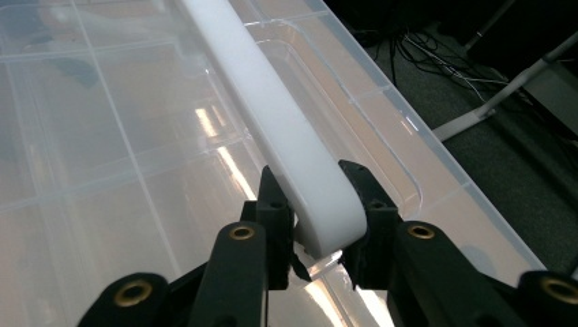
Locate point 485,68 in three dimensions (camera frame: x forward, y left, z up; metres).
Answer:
(1.727, -1.160, 0.558)

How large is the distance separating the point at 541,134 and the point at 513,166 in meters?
0.377

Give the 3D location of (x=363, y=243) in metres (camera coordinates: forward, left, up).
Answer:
(0.078, -0.020, -0.021)

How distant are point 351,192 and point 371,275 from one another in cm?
2.3

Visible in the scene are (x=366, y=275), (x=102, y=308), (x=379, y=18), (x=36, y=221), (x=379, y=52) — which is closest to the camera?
(x=102, y=308)

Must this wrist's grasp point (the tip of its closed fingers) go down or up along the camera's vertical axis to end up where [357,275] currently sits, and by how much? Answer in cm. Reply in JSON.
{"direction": "down", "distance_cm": 2.4}

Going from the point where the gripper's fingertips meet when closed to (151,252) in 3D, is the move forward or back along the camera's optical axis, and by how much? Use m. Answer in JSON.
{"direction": "forward", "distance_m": 0.138}

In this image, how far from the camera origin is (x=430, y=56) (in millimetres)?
1667

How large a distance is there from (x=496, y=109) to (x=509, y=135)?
16.8 centimetres

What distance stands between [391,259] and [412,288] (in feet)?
0.054

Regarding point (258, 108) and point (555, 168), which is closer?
point (258, 108)

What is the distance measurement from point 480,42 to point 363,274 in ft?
6.805

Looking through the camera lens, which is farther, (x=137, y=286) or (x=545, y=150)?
(x=545, y=150)

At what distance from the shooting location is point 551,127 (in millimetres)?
1602

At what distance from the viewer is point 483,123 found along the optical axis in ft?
4.941

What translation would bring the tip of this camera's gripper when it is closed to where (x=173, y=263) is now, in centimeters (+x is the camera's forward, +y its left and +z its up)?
(13.8, 10.6, -7.8)

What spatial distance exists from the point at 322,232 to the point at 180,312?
0.037 m

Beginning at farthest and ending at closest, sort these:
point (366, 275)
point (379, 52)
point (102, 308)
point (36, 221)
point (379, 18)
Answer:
1. point (379, 52)
2. point (379, 18)
3. point (36, 221)
4. point (366, 275)
5. point (102, 308)

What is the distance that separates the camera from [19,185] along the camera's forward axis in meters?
0.252

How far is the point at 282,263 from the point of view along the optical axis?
7.8cm

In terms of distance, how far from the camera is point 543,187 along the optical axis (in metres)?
1.378

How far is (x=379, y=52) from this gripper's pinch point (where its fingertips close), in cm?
165.4

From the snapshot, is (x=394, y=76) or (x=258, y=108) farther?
(x=394, y=76)

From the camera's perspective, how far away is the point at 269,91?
3.69 inches

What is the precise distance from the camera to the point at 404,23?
1.561m

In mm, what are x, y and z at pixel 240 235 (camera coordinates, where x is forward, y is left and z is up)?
(71, 11, -17)

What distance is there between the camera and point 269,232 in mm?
76
